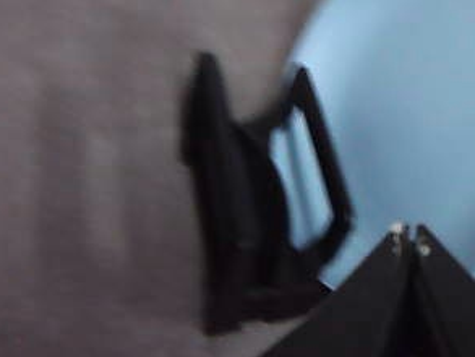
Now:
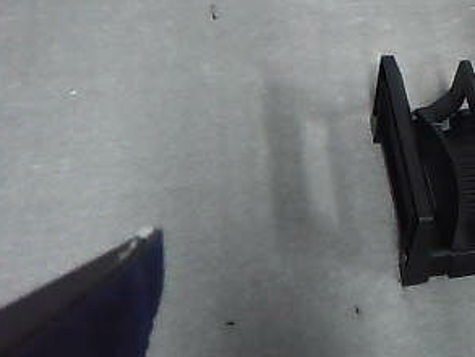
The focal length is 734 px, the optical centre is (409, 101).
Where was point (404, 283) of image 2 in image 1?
[209, 332]
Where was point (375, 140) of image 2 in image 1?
[181, 159]
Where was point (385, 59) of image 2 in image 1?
[200, 55]
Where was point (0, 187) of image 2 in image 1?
out of view
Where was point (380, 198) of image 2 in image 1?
[183, 230]
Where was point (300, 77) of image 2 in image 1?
[90, 83]
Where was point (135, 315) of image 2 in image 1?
on the gripper
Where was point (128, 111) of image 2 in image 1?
out of view
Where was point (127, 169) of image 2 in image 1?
out of view
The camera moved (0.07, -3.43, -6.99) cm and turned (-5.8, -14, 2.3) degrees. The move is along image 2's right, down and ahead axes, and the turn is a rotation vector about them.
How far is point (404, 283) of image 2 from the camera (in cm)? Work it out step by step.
Same point in image 1: (209, 332)
Lens distortion: small
Without the rotation = (209, 332) rotated by (5.8, 14, -2.3) degrees = (403, 250)
Shift in y = 250 - 283 = -33 px
Pixels from centre = 250 - 101 = 149 px
Depth = (focal length * move down - pixels from centre * move ahead) / shift = (734 * (-3.43) - 149 * (-6.99)) / (-33) = (-2517.62 - (-1041.51)) / (-33) = -1476.11 / (-33) = 44.7 cm
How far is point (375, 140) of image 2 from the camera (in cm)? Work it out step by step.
Same point in image 1: (181, 159)
Lens distortion: small
Without the rotation = (181, 159) rotated by (5.8, 14, -2.3) degrees = (369, 89)
Shift in y = 89 - 140 = -51 px
Pixels from centre = 89 - 101 = -12 px
Depth = (focal length * move down - pixels from centre * move ahead) / shift = (734 * (-3.43) - (-12) * (-6.99)) / (-51) = (-2517.62 - 83.88) / (-51) = -2601.5 / (-51) = 51.0 cm
